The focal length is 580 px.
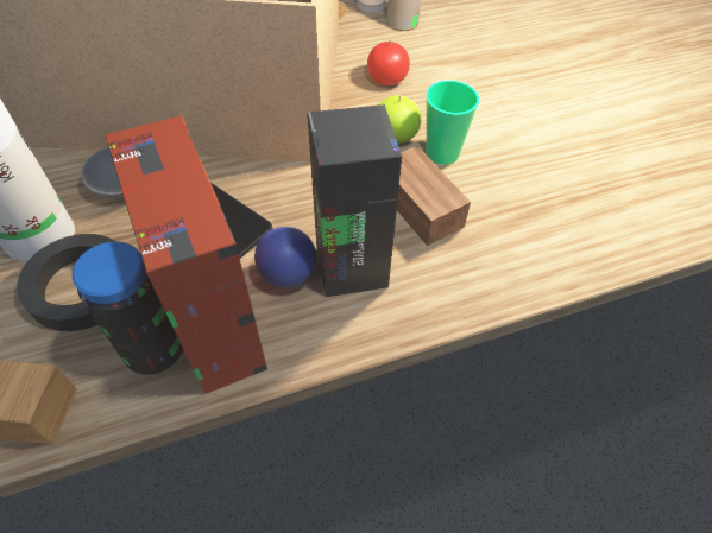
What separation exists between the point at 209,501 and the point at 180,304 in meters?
1.12

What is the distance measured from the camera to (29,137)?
30.26 inches

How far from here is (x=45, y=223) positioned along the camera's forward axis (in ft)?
2.13

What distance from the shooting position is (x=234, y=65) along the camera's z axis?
0.66m

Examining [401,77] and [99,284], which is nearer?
[99,284]

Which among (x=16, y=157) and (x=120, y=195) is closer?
(x=16, y=157)

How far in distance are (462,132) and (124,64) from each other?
15.82 inches

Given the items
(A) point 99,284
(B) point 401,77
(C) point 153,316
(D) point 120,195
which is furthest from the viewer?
(B) point 401,77

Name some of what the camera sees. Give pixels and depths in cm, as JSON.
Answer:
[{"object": "box", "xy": [354, 196], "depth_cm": 52.5}, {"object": "cup", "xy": [447, 125], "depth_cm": 71.1}, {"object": "block", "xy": [429, 198], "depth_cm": 67.7}, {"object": "jar", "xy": [126, 306], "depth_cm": 49.5}]

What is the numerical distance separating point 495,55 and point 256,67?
1.444 ft

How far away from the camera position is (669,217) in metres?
0.73

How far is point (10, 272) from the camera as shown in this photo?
26.29 inches

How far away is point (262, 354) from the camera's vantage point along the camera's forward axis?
22.50 inches

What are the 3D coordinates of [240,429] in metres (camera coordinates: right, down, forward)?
(-0.293, 0.416, 1.521)

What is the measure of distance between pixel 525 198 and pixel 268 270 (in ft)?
1.14

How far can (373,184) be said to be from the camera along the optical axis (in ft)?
1.70

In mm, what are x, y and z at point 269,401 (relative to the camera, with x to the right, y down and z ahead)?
(-85, 134, 587)

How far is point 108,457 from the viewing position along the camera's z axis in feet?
1.85
